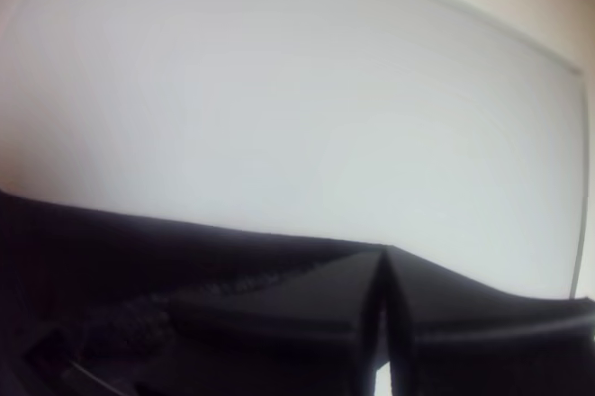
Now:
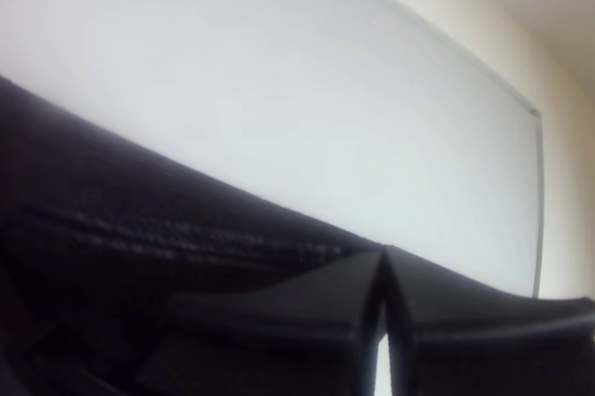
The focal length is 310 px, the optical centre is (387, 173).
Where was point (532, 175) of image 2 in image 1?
[577, 140]
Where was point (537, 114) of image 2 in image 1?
[581, 74]
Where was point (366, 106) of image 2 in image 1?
[410, 102]
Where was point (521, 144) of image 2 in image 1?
[565, 110]
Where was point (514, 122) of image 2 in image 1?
[557, 90]
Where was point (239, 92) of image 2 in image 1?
[299, 111]
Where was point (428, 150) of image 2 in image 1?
[470, 132]
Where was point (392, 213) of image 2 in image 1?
[440, 193]
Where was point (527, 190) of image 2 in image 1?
[571, 155]
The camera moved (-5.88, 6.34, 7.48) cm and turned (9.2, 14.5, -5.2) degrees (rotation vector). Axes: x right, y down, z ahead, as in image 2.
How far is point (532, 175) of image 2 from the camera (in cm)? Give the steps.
Match in image 1: (577, 140)
Lens distortion: too large to triangulate
Depth by eye: about 70.3 cm
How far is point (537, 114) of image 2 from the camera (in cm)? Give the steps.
Match in image 1: (581, 74)
Lens distortion: too large to triangulate
Depth by eye: about 78.5 cm
